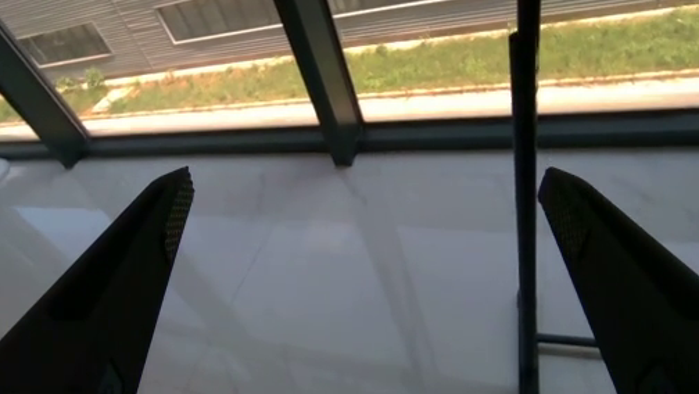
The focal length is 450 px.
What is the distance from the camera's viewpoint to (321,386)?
1.250 feet

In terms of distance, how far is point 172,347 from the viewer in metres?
0.45

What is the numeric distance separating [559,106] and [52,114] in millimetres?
779

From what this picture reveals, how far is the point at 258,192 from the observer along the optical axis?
577 mm

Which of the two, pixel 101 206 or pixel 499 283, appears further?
pixel 101 206

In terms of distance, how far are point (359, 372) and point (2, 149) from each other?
876 mm

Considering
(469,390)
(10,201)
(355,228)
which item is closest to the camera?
(469,390)

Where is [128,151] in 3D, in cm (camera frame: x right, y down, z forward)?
(-36.4, -7.4, 72.9)

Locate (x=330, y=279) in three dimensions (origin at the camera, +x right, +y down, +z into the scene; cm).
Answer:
(-1.9, 8.3, 45.4)

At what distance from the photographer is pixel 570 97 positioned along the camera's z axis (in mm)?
536

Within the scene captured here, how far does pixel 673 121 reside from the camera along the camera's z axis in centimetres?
48.0

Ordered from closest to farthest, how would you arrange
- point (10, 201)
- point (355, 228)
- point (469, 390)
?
1. point (469, 390)
2. point (355, 228)
3. point (10, 201)

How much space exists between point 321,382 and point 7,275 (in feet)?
1.61

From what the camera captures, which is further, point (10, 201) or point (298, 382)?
point (10, 201)

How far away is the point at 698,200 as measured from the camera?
425 millimetres

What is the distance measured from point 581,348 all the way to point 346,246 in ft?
0.75

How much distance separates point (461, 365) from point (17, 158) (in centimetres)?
89.7

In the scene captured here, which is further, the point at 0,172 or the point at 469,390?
the point at 0,172

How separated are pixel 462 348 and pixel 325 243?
0.592 feet

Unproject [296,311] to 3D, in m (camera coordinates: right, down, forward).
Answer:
(-0.052, 0.111, 0.439)

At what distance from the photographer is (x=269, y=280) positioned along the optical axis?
473 mm

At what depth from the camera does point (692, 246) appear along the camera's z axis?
1.299 feet

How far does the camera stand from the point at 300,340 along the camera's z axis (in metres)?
0.41
